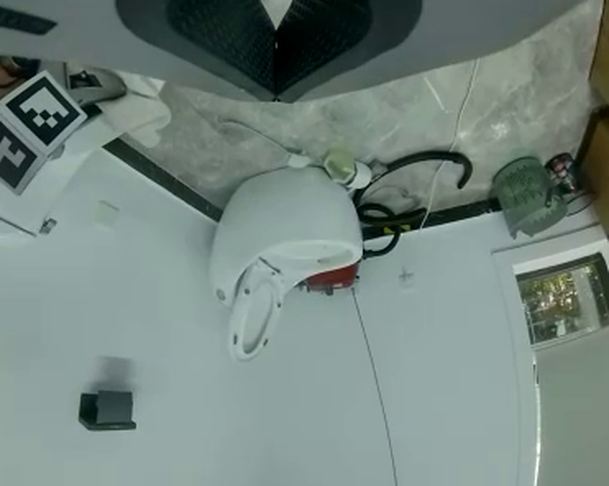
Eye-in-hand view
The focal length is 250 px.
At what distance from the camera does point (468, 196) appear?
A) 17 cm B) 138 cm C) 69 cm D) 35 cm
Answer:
B
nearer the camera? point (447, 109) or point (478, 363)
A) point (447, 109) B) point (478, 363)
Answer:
A
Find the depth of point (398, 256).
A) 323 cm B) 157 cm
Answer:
B
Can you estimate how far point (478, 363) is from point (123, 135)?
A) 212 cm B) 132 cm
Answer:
A
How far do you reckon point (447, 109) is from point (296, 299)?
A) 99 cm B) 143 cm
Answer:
B
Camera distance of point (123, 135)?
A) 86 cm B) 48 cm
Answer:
A
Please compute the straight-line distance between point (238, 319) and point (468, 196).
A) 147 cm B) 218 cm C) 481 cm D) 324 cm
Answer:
A
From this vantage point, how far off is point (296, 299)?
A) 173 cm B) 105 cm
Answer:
A
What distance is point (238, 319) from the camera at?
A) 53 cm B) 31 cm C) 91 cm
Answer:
C
